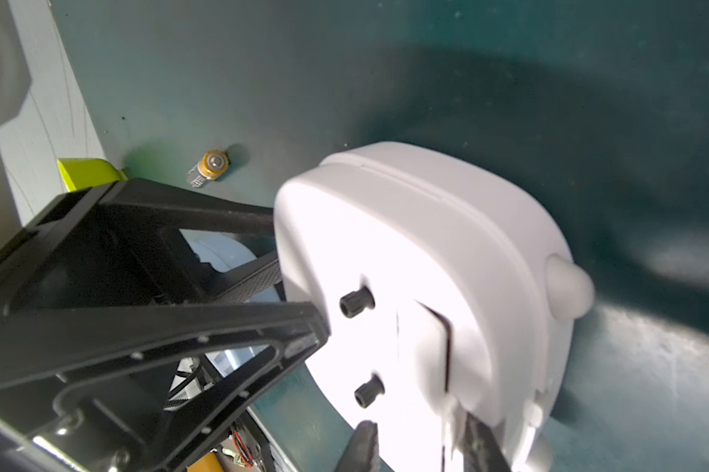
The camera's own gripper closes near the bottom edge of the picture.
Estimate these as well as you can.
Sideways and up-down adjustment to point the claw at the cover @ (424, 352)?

right: 0.3 centimeters, then up: 1.5 centimeters

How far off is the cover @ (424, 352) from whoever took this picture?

10.2 centimeters

